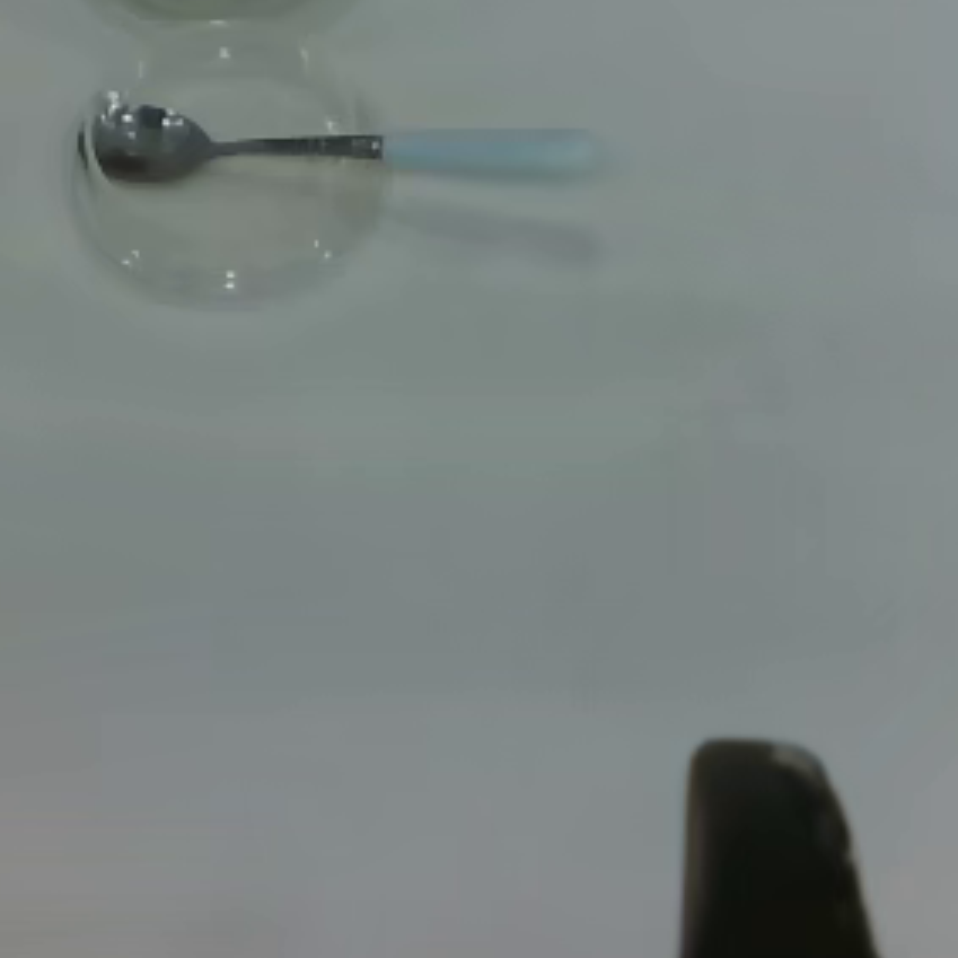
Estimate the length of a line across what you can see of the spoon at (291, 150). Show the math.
True size: about 13.6 cm
Opposite edges: (86, 134), (575, 173)
Size in pixels = sqrt((575 - 86)^2 + (173 - 134)^2) = 491 px
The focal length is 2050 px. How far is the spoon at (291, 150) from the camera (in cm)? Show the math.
Distance = focal length * true size / size in pixels = 2050 * 13.6 / 491 = 56.8 cm
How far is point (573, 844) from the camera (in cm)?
47.5
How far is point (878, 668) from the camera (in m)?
0.497
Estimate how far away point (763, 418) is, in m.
0.533
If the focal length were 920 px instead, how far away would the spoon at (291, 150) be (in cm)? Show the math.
Distance = focal length * true size / size in pixels = 920 * 13.6 / 491 = 25.5 cm
